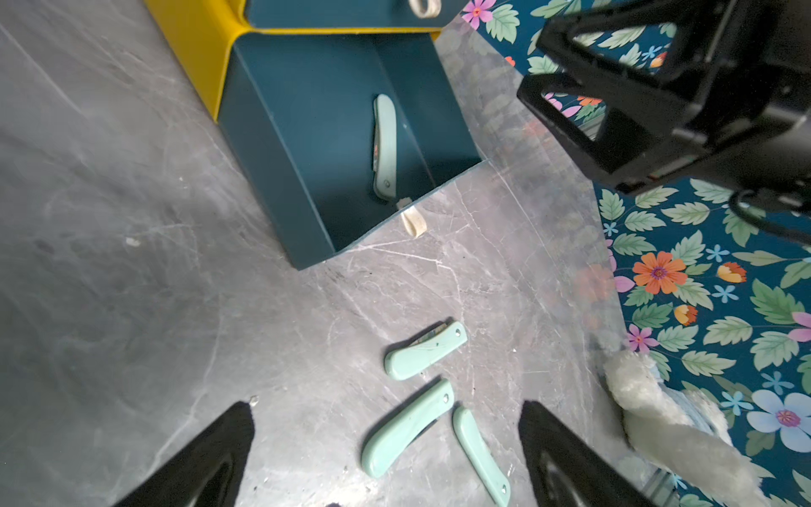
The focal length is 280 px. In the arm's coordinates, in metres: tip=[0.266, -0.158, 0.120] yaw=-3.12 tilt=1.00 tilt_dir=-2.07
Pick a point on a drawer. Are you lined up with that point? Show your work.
Drawer: pixel (305, 85)
Spot straight below the gripper: (284, 394)
Error right in the image ≈ -0.014 m, after correcting for the viewing angle (in raw pixels, the point is right of the landing spot)
Error up in the image ≈ 0.216 m
Image right, in the arm's axes = (cos(yaw), sin(yaw)) = (cos(-3.12), sin(-3.12)) = (-1.000, -0.022)
Image up, in the arm's axes = (-sin(yaw), cos(yaw)) = (0.022, -1.000)
Move = error right × image right + error up × image up = -0.014 × (-1.000, -0.022) + 0.216 × (0.022, -1.000) = (0.019, -0.216) m
New position = tip + move = (0.266, -0.158) + (0.019, -0.216) = (0.285, -0.374) m
Distance to move = √(0.019² + (-0.216)²) = 0.217 m
Lined up (within 0.02 m)? 0.217 ≥ 0.02, so no
